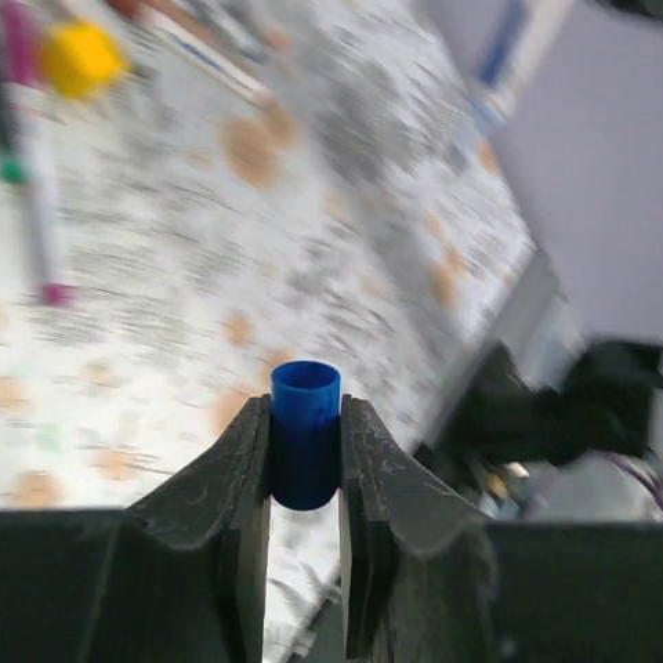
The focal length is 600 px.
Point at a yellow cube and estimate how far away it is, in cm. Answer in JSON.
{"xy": [84, 61], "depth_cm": 27.2}
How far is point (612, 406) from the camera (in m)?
0.401
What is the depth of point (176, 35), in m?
0.339
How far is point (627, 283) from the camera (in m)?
0.701
